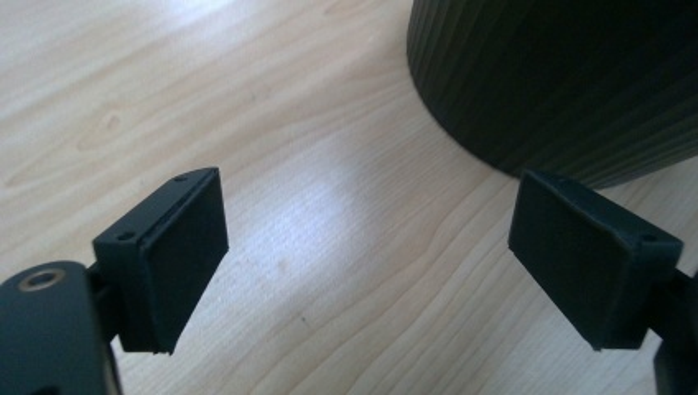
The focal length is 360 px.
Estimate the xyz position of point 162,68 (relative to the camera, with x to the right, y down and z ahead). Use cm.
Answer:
(-12.0, -8.3, 22.7)

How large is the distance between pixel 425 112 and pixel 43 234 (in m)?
0.228

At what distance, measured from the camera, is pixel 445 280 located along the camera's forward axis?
195 millimetres

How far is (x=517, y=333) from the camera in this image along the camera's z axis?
0.616 feet

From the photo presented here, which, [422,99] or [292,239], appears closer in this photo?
[292,239]

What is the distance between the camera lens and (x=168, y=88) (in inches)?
8.77

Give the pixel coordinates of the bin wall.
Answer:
(562, 74)

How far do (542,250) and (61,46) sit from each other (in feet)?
0.960

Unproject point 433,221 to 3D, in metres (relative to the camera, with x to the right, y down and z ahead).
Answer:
(0.049, 0.014, 0.206)

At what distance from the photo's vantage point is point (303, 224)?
0.655 feet

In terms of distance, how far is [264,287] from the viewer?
0.612 ft

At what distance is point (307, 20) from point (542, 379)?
0.261 metres

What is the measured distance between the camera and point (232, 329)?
17.8 centimetres

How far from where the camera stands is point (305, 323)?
182 mm

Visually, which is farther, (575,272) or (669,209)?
(669,209)

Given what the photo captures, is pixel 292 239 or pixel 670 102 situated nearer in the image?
pixel 670 102

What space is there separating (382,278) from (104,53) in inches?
8.89

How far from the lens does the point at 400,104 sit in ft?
0.760
